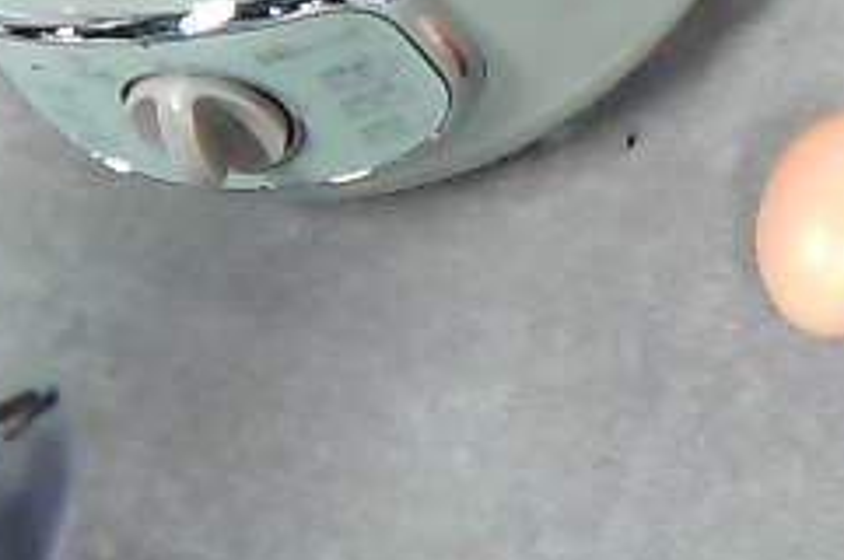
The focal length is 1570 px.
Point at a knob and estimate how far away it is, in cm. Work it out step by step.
Position in the image: (211, 124)
Edges: (134, 129), (295, 129)
Span in the image = 295 − 134 = 161 px
Physical span ≈ 3.9 cm
Distance = focal length × physical span ÷ span in the image = 1570 × 3.9 ÷ 161 = 38.0 cm
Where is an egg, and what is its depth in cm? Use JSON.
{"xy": [842, 239], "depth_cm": 37.7}
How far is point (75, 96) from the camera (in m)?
0.384
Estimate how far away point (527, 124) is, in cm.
41.4
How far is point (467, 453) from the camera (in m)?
0.415
